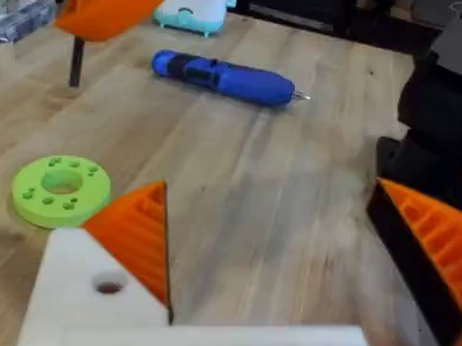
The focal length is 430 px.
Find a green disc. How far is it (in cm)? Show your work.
Pixel: (60, 185)
Endpoints: (12, 191), (109, 191)
Size in the image = 109 − 12 = 97 px
Real size ≈ 8.5 cm
Distance = focal length × real size ÷ size in the image = 430 × 8.5 ÷ 97 = 37.7 cm
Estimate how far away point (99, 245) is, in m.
0.140
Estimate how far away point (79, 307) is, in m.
0.116
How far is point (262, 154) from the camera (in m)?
0.511
